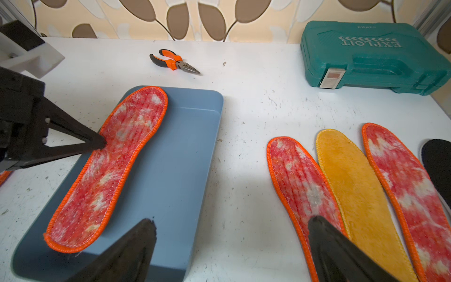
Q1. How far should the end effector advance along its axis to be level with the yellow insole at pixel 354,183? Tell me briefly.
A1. The yellow insole at pixel 354,183: 11.4 cm.

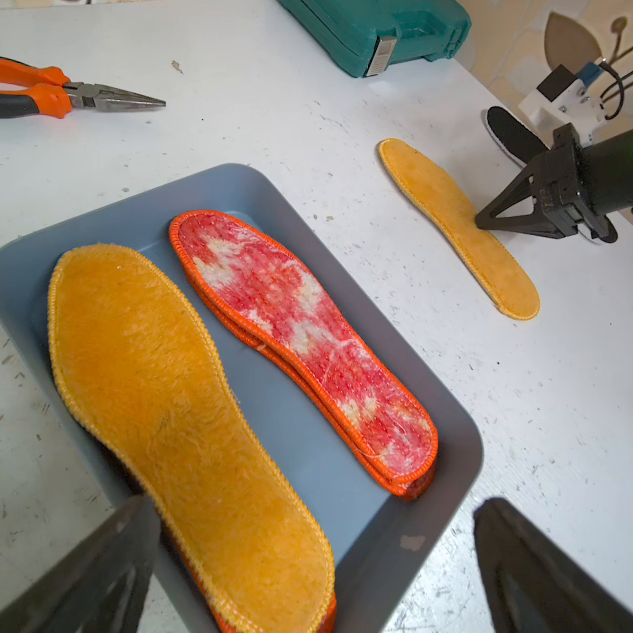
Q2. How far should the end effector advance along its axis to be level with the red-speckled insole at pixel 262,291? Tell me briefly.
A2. The red-speckled insole at pixel 262,291: 16.8 cm.

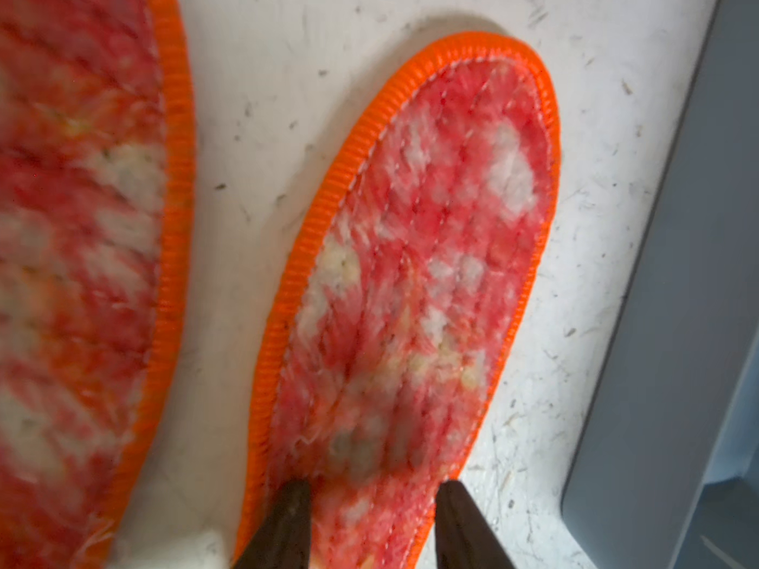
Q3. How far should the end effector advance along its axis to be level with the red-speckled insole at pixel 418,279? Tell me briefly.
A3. The red-speckled insole at pixel 418,279: 2.4 cm.

